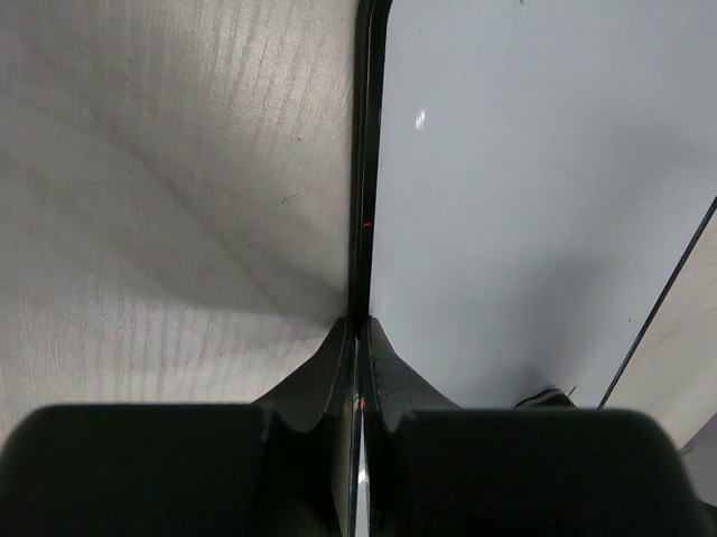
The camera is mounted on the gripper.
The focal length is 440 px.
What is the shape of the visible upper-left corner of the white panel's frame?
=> Rounded
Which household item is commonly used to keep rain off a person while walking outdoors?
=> An umbrella
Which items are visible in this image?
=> A white panel with dark edging, a pale wood-grain surface and black gripper fingers
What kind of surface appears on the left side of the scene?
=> A pale surface with a wood-grain pattern
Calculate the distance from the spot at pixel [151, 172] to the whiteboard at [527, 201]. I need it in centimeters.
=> Best guess: 11.2 centimeters.
